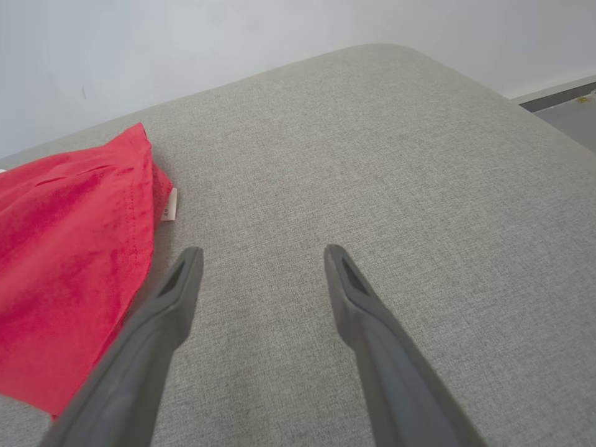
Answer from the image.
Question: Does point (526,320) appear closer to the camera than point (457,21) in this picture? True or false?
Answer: True.

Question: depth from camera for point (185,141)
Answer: 29.5 cm.

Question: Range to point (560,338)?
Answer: 15.4 cm.

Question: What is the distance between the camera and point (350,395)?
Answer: 14.2 cm.

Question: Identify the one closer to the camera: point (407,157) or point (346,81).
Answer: Point (407,157).

